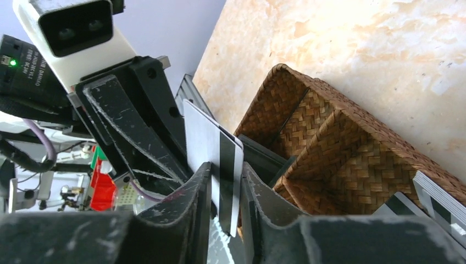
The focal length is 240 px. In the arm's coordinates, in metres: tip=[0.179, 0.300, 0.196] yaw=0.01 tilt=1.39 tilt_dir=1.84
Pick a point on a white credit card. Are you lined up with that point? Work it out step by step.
White credit card: at (214, 147)
Going straight down, the gripper lands at: (368, 191)
Offset right in the image ≈ 0.014 m (measured in the arm's xy plane; from this camera angle, the point appears left of the landing spot)
Offset up in the image ≈ 0.005 m
Image right, in the arm's axes = (cos(yaw), sin(yaw)) = (cos(0.01), sin(0.01)) = (1.000, 0.010)
Image up, in the arm's axes = (-sin(yaw), cos(yaw)) = (-0.010, 1.000)
Move = offset right * image right + offset up * image up = 0.014 * (1.000, 0.010) + 0.005 * (-0.010, 1.000) = (0.014, 0.005) m
Goal = tip + move = (0.179, 0.300) + (0.014, 0.005) = (0.193, 0.305) m
Length of the move = sqrt(0.014^2 + 0.005^2) = 0.015 m
Lined up (within 0.02 m)? 0.015 < 0.02, so yes
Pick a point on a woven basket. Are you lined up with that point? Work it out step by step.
Woven basket: at (356, 164)
Going straight down, the gripper lands at: (368, 191)
Offset right in the image ≈ -0.006 m
Offset up in the image ≈ 0.030 m
Image right, in the arm's axes = (cos(yaw), sin(yaw)) = (cos(0.01), sin(0.01)) = (1.000, 0.010)
Image up, in the arm's axes = (-sin(yaw), cos(yaw)) = (-0.010, 1.000)
Move = offset right * image right + offset up * image up = -0.006 * (1.000, 0.010) + 0.030 * (-0.010, 1.000) = (-0.006, 0.030) m
Goal = tip + move = (0.179, 0.300) + (-0.006, 0.030) = (0.173, 0.330) m
Length of the move = sqrt((-0.006)^2 + 0.030^2) = 0.031 m
Lined up (within 0.02 m)? 0.031 >= 0.02, so no
